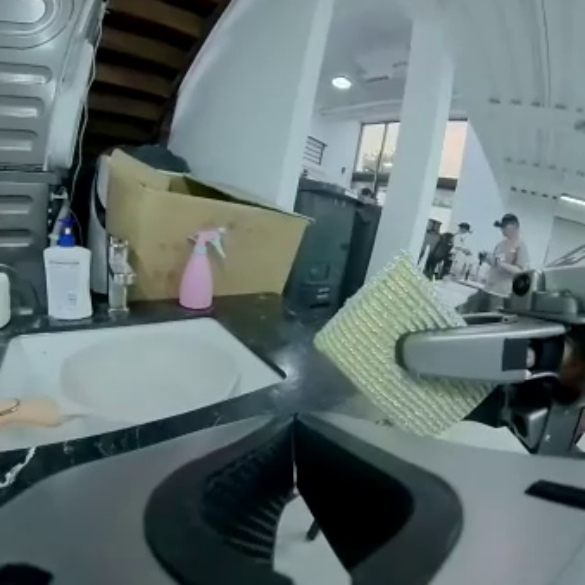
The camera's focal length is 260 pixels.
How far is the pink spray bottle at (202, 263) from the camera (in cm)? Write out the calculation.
Real size ≈ 20.1 cm
Edge pixels: (193, 307), (210, 230)
Apparent size = sqrt((210 - 193)^2 + (307 - 230)^2) = 79 px
Distance from the camera = focal length * real size / apparent size = 260 * 20.1 / 79 = 66.2 cm
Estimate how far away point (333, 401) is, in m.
0.39
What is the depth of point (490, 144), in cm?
284.7
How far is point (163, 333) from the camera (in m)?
0.55
